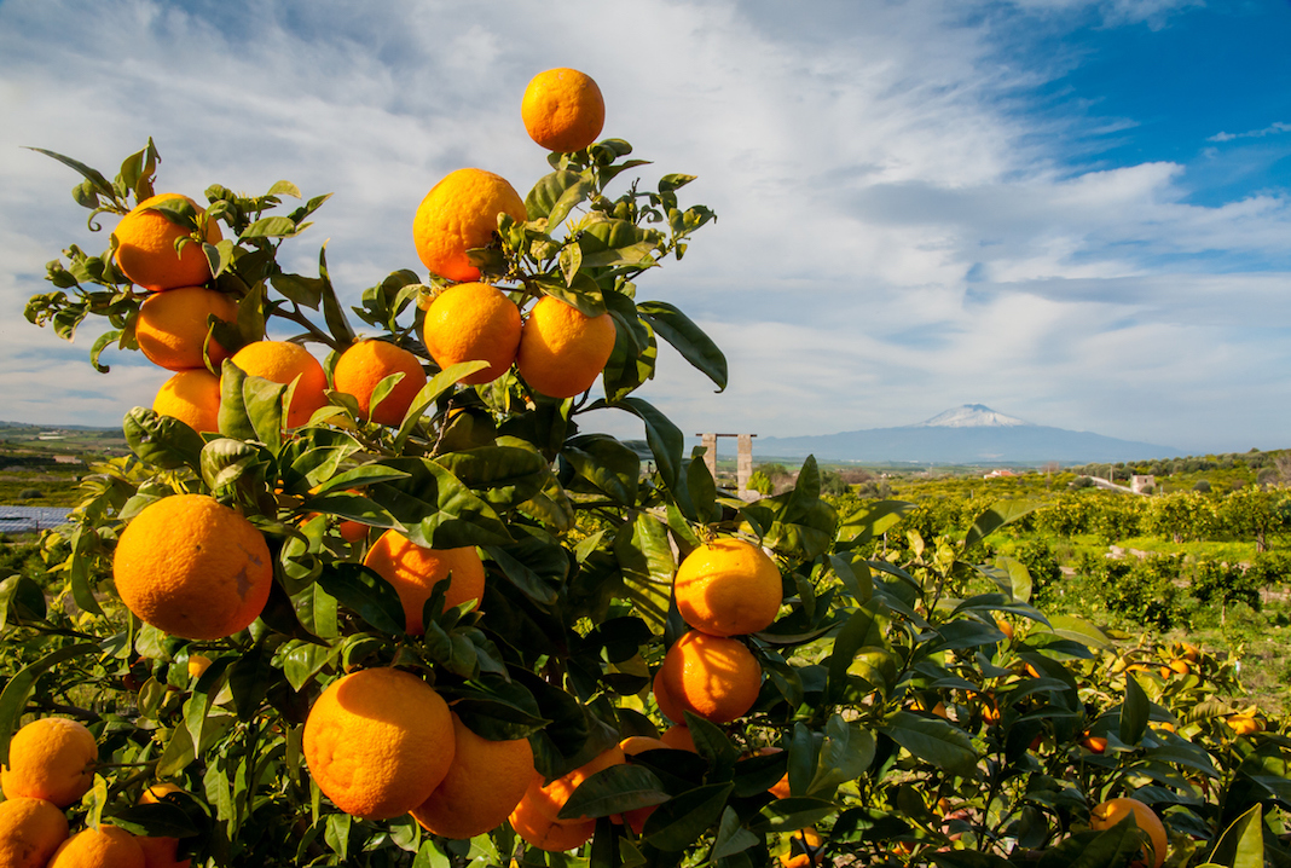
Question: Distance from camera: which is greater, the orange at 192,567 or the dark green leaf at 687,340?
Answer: the dark green leaf

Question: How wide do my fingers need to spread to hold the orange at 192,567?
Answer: 7.3 centimeters

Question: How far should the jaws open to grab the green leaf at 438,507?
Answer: 3.9 centimeters

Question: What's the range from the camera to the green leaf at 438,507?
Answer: 42.4 centimeters

